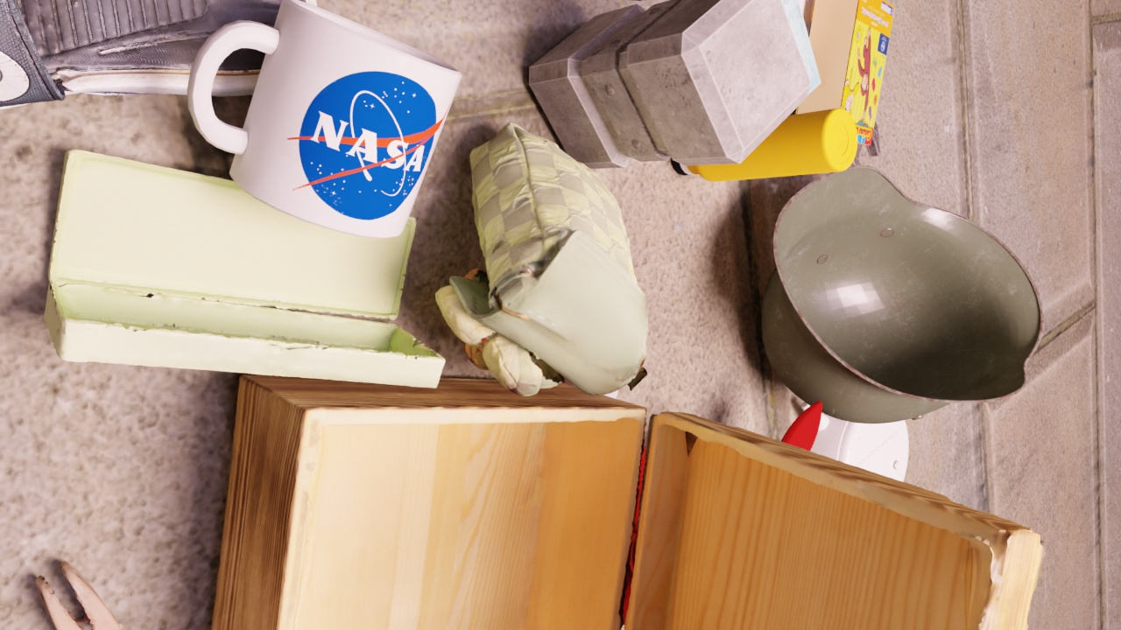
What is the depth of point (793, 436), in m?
0.567
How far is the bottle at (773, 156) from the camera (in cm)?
60.4
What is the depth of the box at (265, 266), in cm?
41.0
